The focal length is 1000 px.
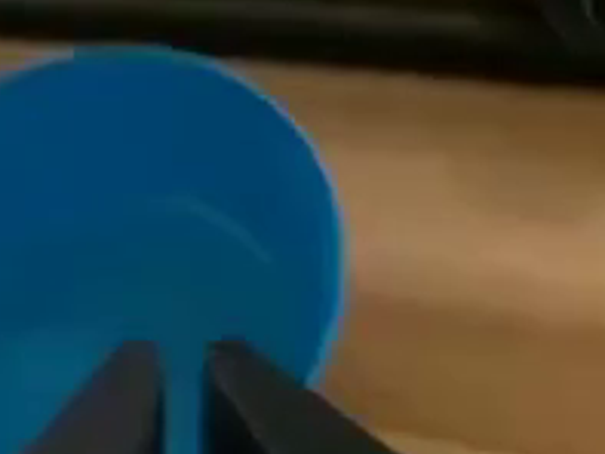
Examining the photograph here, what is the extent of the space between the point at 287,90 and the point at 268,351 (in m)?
0.09

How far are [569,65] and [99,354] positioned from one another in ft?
0.46

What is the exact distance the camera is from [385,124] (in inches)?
10.81

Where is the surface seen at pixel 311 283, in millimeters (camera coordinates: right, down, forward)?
(1, 12, 216)

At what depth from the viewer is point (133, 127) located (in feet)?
0.78

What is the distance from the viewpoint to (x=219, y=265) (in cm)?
24.0

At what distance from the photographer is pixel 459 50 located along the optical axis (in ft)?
0.90

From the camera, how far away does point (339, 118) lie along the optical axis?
10.92 inches

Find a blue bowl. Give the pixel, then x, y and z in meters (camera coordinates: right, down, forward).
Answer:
[75, 268], at (-0.058, 0.011, 0.249)

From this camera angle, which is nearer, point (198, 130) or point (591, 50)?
point (198, 130)

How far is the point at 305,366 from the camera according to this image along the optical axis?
20.1 cm

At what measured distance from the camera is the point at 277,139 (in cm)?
22.0

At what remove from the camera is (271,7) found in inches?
11.15

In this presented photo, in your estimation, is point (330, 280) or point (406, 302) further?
point (406, 302)

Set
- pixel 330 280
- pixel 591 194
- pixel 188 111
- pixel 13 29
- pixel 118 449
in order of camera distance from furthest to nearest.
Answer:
pixel 13 29
pixel 591 194
pixel 188 111
pixel 330 280
pixel 118 449

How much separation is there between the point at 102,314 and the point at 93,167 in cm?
3.7

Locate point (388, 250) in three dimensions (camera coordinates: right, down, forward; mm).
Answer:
(20, 6, 256)

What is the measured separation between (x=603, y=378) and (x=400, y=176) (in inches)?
2.68
